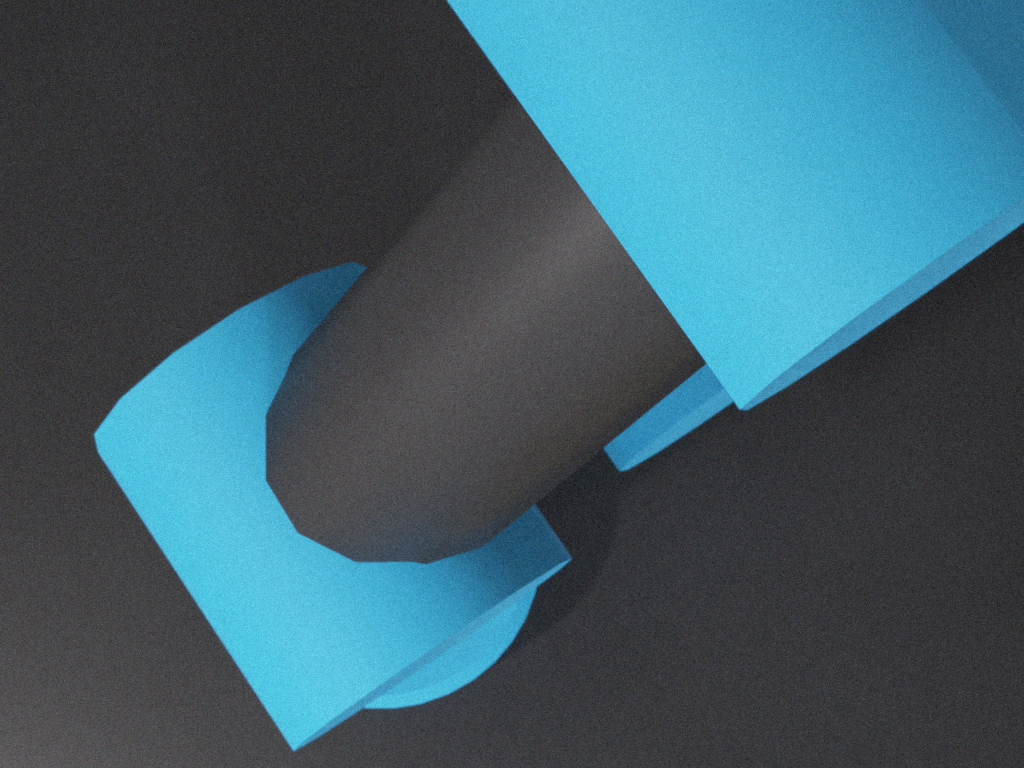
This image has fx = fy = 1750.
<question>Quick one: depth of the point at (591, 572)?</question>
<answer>22.4 inches</answer>
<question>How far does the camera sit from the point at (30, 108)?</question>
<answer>23.4 inches</answer>
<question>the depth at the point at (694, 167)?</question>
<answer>9.6 inches</answer>
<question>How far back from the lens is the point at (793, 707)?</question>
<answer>22.2 inches</answer>
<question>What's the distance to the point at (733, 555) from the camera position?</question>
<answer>22.5 inches</answer>
